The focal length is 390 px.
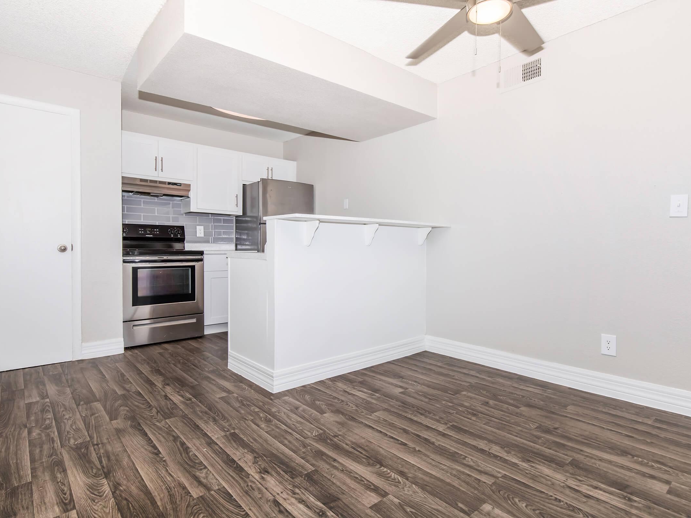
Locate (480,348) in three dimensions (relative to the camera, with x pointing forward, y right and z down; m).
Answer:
(3.22, 1.11, 0.74)

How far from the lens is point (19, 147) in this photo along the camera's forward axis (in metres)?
3.05

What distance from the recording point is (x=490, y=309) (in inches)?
124

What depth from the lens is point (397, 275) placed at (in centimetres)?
337

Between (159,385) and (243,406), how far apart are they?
2.51 feet

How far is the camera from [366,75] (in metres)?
2.99

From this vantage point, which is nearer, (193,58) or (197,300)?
(193,58)

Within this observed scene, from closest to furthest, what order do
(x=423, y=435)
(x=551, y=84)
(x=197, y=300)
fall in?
1. (x=423, y=435)
2. (x=551, y=84)
3. (x=197, y=300)

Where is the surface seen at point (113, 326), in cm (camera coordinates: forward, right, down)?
(351, -208, 60)

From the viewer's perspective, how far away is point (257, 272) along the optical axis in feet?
8.99

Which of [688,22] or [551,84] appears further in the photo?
[551,84]

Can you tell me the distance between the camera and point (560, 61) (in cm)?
273

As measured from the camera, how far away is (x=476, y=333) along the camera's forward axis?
3253 millimetres

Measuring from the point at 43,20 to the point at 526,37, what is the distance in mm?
3026

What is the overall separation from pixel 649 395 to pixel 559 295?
0.77m

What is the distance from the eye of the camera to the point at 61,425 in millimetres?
2069

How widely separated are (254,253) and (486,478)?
1.94 m

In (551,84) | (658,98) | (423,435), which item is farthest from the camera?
(551,84)

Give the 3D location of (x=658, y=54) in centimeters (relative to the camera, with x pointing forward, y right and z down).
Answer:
(233, 187, -122)

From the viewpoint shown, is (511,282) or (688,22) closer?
(688,22)

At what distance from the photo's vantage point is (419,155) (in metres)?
3.69

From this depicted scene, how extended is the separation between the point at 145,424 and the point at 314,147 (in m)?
3.83

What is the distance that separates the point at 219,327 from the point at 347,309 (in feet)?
6.75
